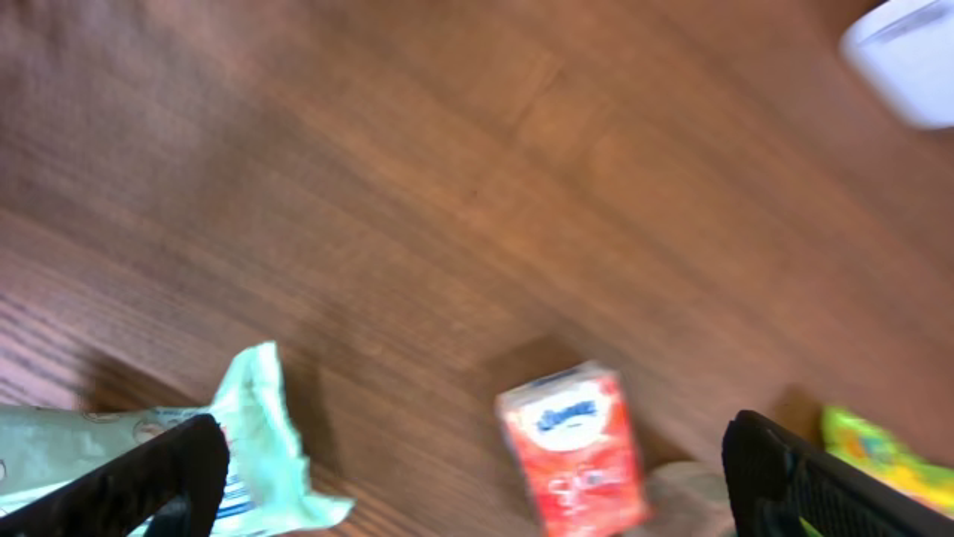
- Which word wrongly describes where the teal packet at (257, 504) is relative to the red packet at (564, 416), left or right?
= right
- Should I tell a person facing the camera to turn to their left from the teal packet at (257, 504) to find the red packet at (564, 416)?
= yes
